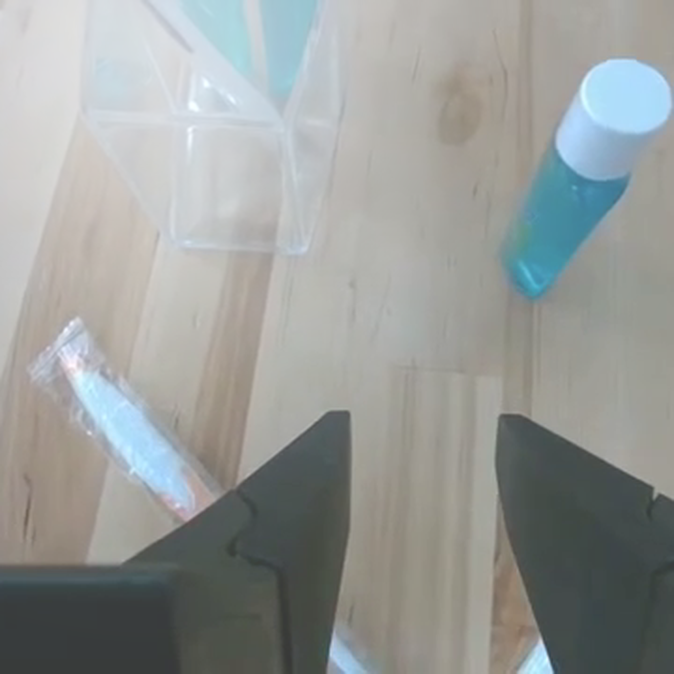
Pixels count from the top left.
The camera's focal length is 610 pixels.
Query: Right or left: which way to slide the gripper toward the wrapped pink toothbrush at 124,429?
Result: It's left for the wrapped pink toothbrush at 124,429.
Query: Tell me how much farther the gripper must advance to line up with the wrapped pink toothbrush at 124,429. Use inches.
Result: The wrapped pink toothbrush at 124,429 is 3.3 in ahead.
